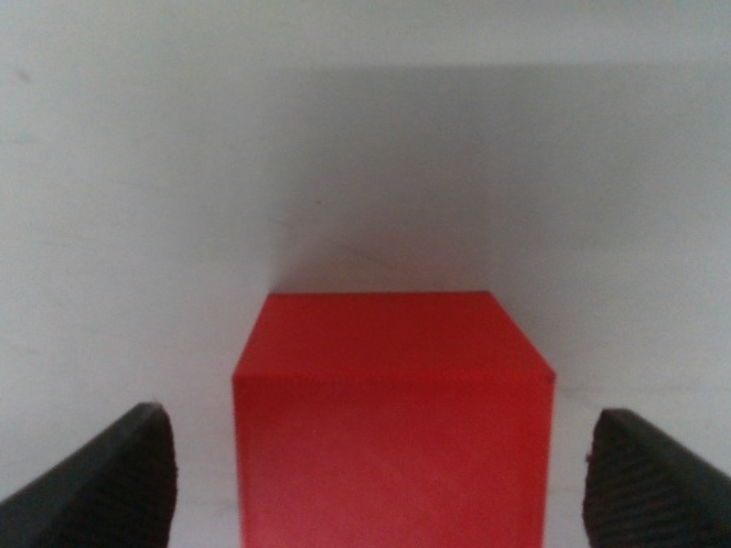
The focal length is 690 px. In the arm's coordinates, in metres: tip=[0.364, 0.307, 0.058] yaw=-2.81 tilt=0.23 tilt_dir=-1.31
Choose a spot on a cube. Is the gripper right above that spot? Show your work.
Cube: pixel (389, 414)
Spot straight below the gripper: (374, 463)
Offset right in the image ~ 0.001 m
Offset up in the image ~ 0.013 m
Image right, in the arm's axes = (cos(yaw), sin(yaw)) = (cos(-2.81), sin(-2.81)) = (-0.946, -0.326)
Image up, in the arm's axes = (-sin(yaw), cos(yaw)) = (0.326, -0.946)
Move = offset right * image right + offset up * image up = 0.001 * (-0.946, -0.326) + 0.013 * (0.326, -0.946) = (0.003, -0.013) m
Goal = tip + move = (0.364, 0.307) + (0.003, -0.013) = (0.367, 0.294) m
Length of the move = sqrt(0.003**2 + (-0.013)**2) = 0.013 m
Lined up (within 0.02 m)? 0.013 < 0.02, so yes
